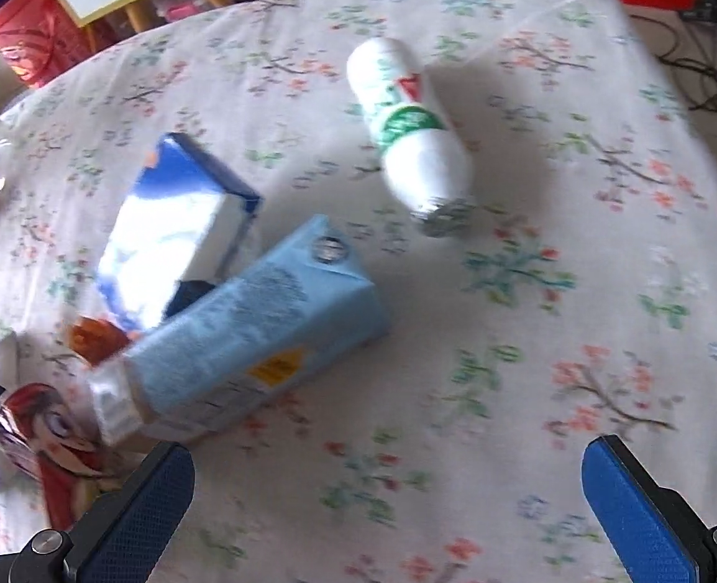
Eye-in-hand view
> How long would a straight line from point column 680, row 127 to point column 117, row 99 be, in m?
The distance is about 0.388m.
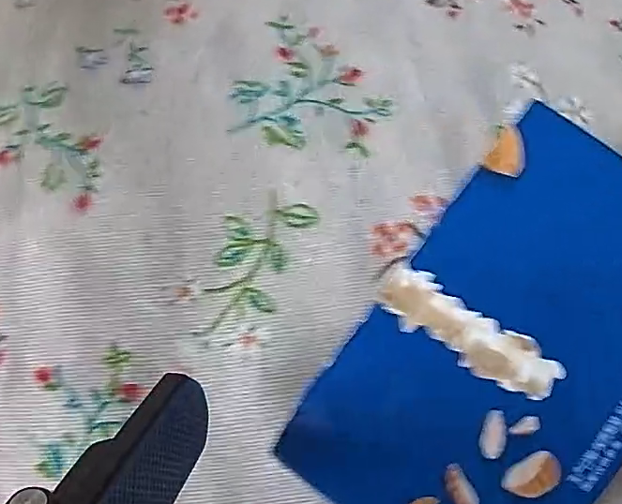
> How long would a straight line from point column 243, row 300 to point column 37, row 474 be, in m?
The distance is about 0.066m.
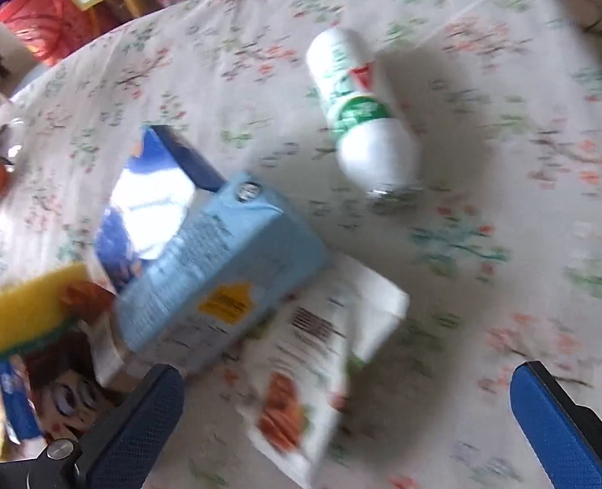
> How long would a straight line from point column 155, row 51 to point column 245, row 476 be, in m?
The distance is about 0.328m.
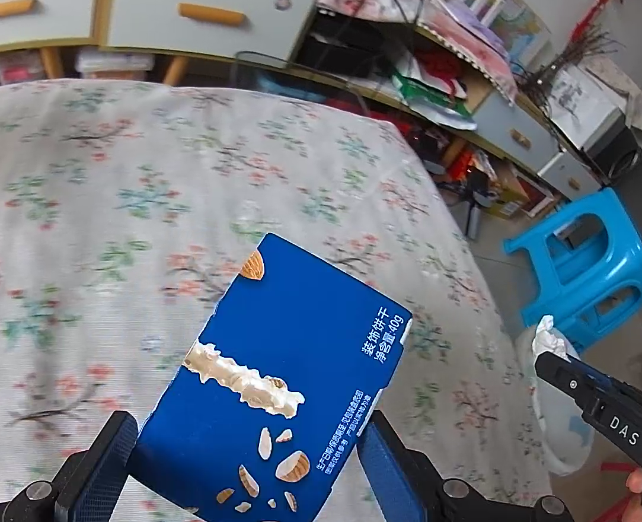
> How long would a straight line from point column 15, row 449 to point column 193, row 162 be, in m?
The distance is about 0.206m.
